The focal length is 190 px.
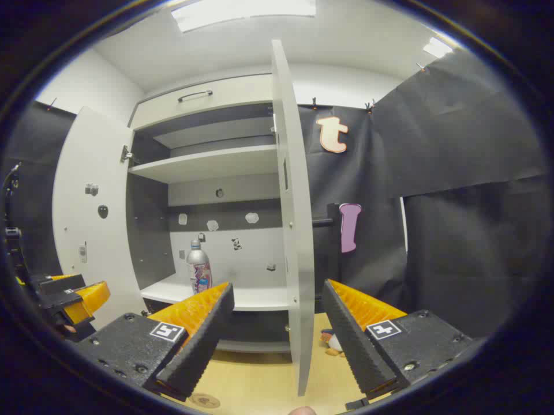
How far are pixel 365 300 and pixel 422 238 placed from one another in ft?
2.83

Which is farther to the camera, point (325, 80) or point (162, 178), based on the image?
point (325, 80)

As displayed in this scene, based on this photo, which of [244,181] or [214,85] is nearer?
[214,85]

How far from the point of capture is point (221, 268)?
2.086ft

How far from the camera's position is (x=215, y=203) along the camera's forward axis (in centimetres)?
65.3

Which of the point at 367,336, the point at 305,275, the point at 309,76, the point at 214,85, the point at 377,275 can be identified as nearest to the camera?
the point at 367,336

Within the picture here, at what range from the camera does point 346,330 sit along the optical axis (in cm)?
7.7

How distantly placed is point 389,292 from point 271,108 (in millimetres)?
1212

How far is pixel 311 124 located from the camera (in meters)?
0.94

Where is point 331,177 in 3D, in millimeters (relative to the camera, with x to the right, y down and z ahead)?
(277, -172, 894)

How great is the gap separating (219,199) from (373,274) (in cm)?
91.8

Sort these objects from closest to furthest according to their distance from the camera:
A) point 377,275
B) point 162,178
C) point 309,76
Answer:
point 162,178 < point 377,275 < point 309,76

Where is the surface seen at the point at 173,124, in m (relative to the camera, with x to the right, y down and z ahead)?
(-0.317, -0.296, 0.452)

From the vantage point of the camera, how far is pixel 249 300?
1.437ft

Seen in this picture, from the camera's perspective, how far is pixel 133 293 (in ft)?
1.17

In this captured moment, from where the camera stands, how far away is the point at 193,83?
423 mm

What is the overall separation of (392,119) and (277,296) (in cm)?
107.8

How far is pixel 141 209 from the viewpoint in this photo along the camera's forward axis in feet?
1.57

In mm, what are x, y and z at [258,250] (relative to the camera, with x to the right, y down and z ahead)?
(-67, 176, 645)

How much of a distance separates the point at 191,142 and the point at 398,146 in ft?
3.19

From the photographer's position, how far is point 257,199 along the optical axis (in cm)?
65.7

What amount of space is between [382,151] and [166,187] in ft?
3.58
